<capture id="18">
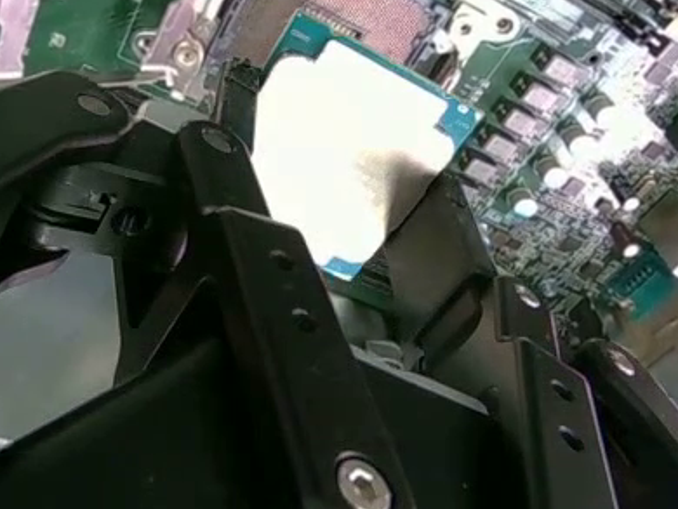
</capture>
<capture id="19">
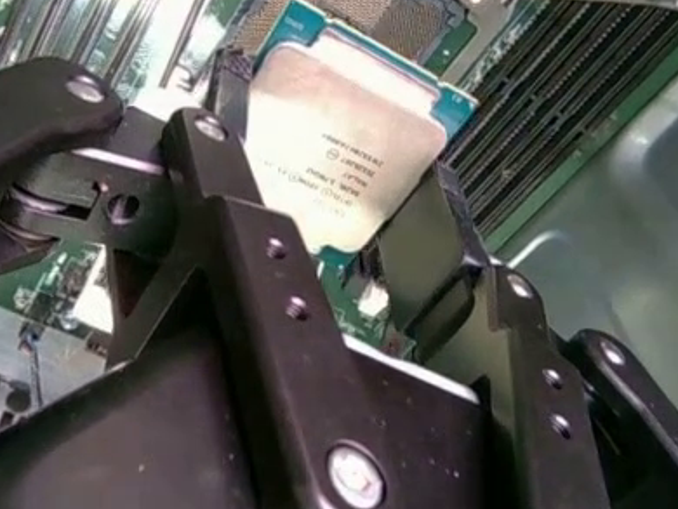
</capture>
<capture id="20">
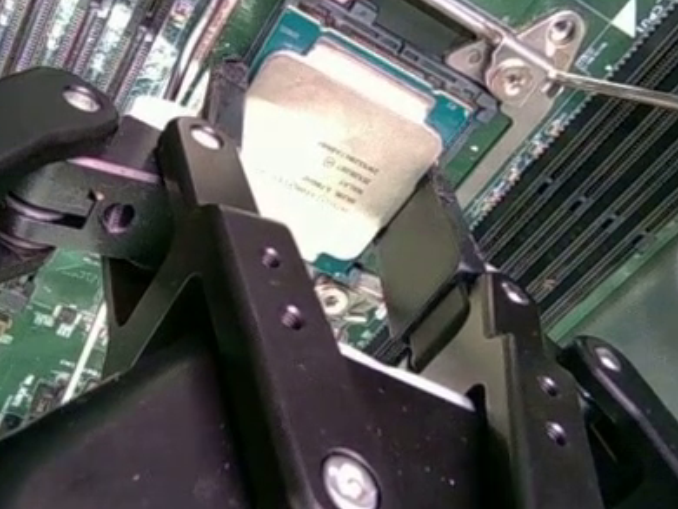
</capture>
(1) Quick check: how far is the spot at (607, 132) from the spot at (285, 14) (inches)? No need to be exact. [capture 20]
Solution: 3 in.
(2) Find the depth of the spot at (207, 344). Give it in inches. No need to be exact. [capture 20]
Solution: 3 in.
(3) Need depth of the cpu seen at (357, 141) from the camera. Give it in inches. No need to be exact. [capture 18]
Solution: 6 in.
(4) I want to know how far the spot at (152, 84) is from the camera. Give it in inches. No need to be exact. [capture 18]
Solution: 8 in.
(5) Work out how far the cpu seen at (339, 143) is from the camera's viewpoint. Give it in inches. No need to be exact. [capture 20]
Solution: 6 in.
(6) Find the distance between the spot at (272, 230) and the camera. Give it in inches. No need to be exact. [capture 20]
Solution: 4 in.
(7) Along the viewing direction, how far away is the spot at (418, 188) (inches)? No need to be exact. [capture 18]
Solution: 6 in.
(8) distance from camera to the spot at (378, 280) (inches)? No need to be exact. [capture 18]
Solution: 11 in.
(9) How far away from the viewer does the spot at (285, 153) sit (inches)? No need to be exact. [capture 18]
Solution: 6 in.
